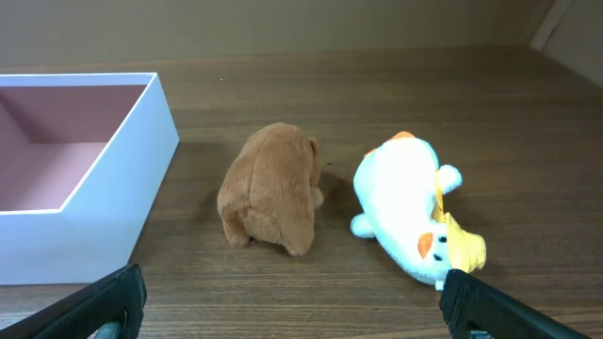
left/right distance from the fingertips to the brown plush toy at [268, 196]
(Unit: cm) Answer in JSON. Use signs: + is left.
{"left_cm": 2.3}
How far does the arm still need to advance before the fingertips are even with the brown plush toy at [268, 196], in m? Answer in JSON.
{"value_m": 0.125}
